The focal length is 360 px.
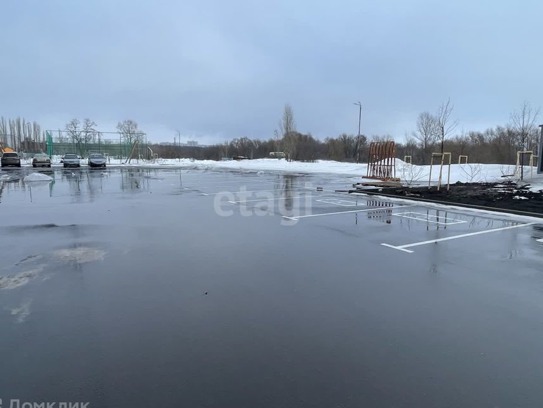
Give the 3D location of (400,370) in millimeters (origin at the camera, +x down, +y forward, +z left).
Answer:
(1484, 3240, -1155)

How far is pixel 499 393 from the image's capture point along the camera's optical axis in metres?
2.97

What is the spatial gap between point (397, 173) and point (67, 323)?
31.7m

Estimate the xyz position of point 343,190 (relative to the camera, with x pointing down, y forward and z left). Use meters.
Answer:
(-0.66, 18.18, -3.62)

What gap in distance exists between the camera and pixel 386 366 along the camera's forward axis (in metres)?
3.28

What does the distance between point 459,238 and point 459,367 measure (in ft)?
18.6

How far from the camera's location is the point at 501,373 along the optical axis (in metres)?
3.24

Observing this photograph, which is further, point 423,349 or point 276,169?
point 276,169

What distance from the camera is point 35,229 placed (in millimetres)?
8584

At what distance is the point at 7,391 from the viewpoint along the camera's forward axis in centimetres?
285

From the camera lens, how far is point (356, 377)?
3115mm

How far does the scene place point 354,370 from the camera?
3.21 metres

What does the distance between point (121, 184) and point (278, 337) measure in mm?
19310

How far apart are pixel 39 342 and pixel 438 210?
12.1m

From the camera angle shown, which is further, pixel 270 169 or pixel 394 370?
pixel 270 169

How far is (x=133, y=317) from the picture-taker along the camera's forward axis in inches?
163

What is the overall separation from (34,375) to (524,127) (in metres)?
28.4

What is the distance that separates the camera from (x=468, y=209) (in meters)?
12.4

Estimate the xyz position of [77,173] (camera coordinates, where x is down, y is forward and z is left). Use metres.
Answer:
(-2.53, 29.69, 16.26)

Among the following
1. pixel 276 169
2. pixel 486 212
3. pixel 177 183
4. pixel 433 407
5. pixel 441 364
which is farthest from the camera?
pixel 276 169

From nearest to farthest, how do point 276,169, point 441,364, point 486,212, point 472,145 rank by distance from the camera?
point 441,364, point 486,212, point 276,169, point 472,145

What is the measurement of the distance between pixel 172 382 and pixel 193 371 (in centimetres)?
21

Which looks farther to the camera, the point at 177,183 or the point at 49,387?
the point at 177,183
